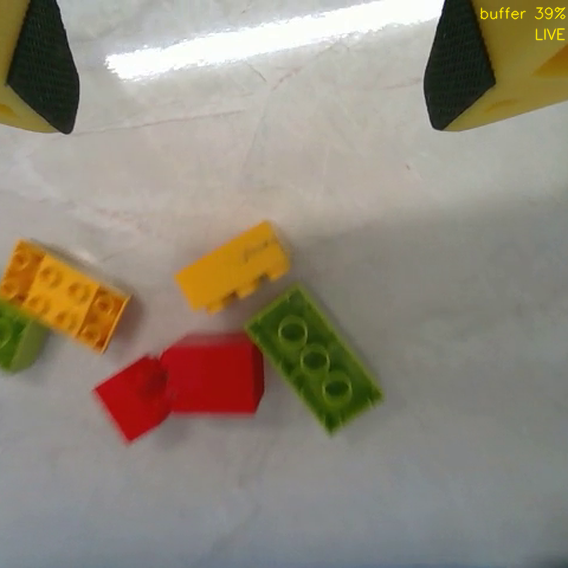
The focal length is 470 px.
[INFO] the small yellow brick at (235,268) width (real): 24 mm
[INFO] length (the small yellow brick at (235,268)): 47 mm
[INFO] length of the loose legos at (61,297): 63 mm
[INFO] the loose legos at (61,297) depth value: 226 mm
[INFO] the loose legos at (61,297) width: 33 mm
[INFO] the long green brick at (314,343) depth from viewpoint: 209 mm
